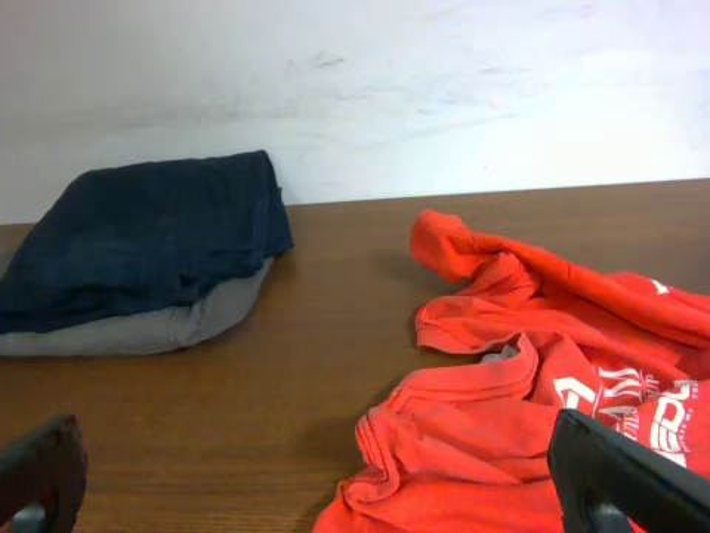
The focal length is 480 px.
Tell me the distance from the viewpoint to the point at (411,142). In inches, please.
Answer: 23.4 in
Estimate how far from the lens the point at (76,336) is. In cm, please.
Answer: 36.7 cm
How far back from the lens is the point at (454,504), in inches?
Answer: 10.0 in
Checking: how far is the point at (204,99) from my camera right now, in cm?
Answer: 56.8 cm
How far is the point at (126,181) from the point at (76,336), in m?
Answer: 0.228 m
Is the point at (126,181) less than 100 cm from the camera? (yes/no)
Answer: yes
